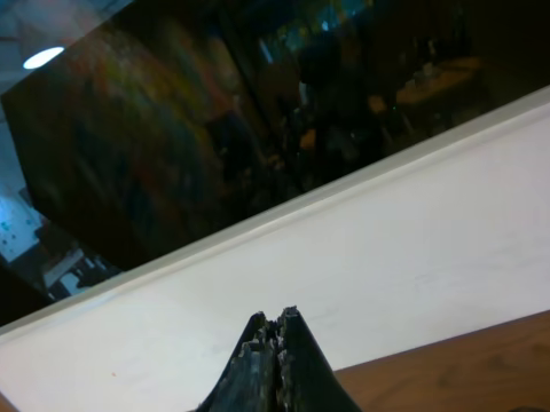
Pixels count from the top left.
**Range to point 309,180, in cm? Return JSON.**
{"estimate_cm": 71.0}

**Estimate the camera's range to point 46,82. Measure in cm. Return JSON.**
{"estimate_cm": 69.4}

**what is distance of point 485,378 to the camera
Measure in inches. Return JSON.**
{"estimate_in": 24.6}

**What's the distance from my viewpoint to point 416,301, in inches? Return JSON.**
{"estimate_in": 27.7}

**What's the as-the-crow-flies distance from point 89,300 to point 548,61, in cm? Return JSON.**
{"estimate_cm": 97.7}

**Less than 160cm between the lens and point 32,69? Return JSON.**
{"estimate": true}

